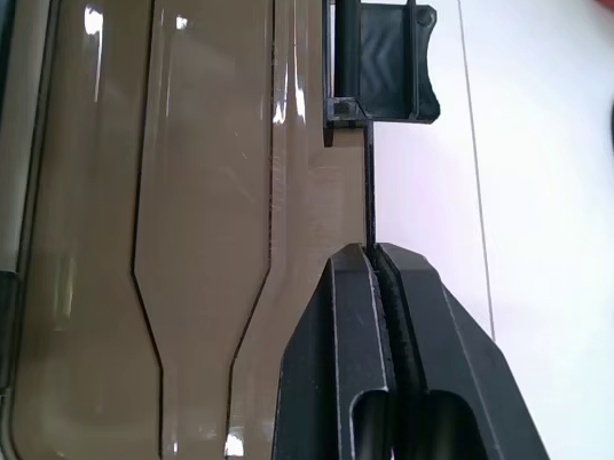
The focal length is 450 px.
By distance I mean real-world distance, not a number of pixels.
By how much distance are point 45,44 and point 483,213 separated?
0.792 feet

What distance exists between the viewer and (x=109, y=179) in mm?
139

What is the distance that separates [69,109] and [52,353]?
7.5 cm

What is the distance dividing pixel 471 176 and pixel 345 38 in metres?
0.191

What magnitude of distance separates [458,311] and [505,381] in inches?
0.48

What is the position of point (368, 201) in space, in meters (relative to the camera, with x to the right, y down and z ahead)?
(0.016, -0.007, 0.115)

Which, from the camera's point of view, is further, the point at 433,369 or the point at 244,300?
the point at 244,300

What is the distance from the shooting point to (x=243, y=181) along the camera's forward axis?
0.472 ft

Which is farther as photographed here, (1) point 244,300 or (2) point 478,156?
(2) point 478,156

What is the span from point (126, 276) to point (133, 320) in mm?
13

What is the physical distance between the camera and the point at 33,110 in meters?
0.140

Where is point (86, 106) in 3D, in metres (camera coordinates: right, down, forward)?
(-0.070, -0.039, 0.143)

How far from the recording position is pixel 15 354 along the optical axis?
12.4 centimetres

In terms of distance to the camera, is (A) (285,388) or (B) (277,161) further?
(B) (277,161)

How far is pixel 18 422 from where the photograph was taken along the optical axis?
0.120 m

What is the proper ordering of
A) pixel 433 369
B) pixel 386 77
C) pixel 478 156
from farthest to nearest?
pixel 478 156 → pixel 386 77 → pixel 433 369

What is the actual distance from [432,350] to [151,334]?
0.095 m

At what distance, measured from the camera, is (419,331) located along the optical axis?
0.211ft

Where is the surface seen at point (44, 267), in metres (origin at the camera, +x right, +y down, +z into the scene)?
(-0.077, 0.011, 0.131)

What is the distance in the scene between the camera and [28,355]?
0.127 metres

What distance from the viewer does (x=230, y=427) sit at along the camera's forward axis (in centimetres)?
13.1

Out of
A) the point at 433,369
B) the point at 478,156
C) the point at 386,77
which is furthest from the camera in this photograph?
the point at 478,156

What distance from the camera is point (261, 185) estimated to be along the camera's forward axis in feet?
0.472
